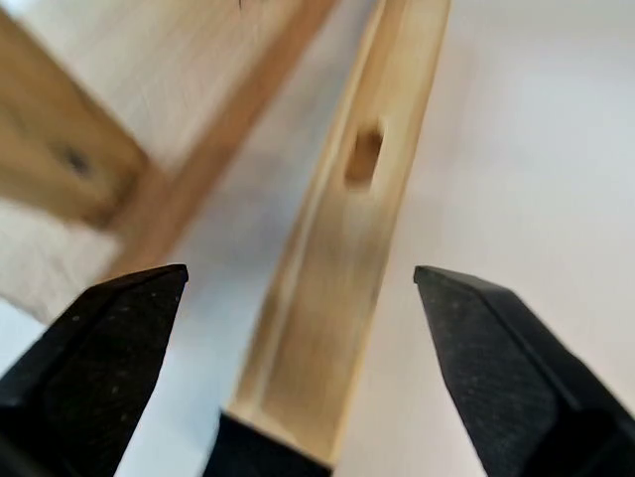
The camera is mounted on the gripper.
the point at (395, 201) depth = 123 millimeters
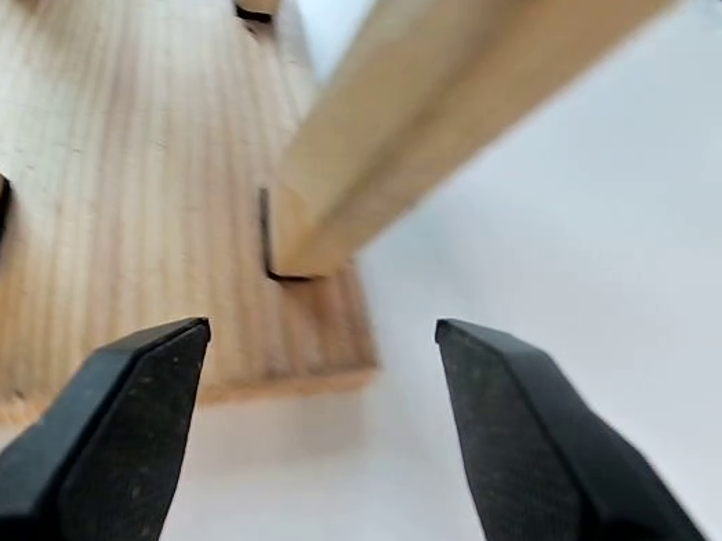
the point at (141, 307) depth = 127 millimeters
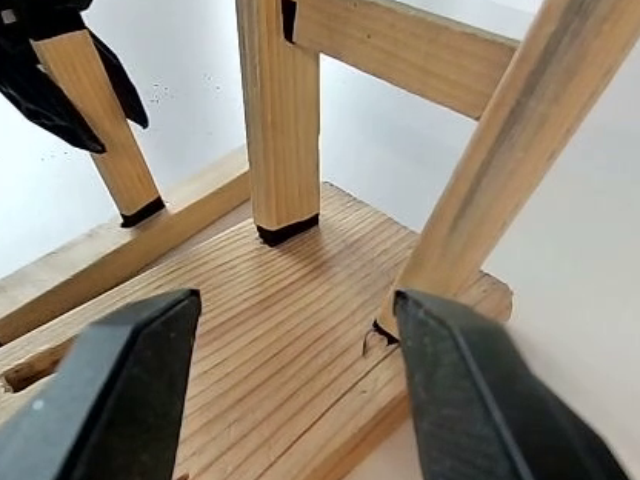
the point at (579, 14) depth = 115 millimeters
